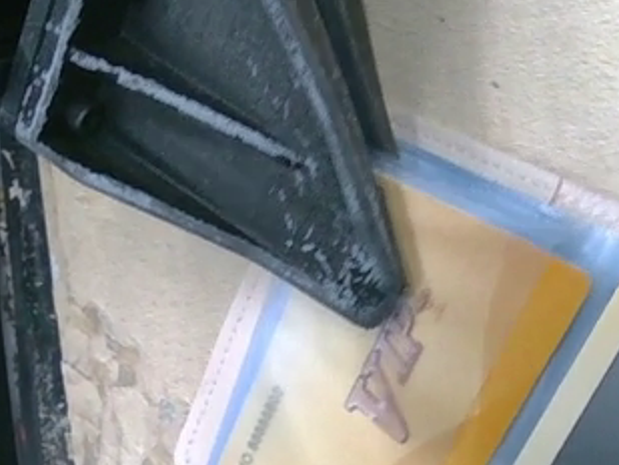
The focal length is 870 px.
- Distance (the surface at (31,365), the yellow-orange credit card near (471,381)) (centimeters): 14.4
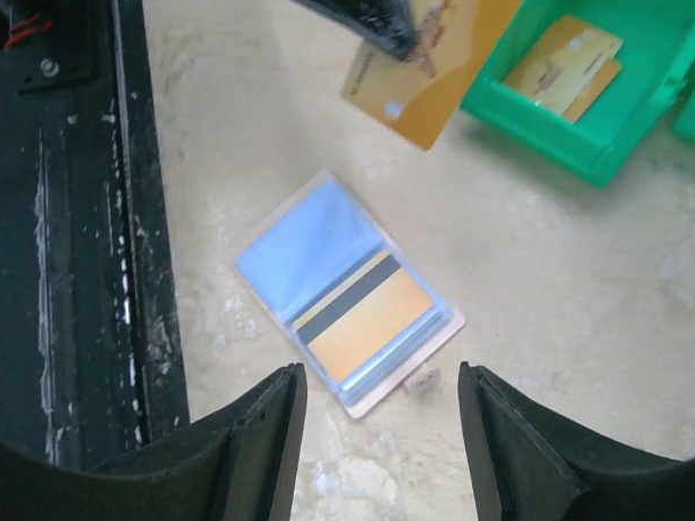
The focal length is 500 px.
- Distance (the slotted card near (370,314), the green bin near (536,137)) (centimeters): 17.0
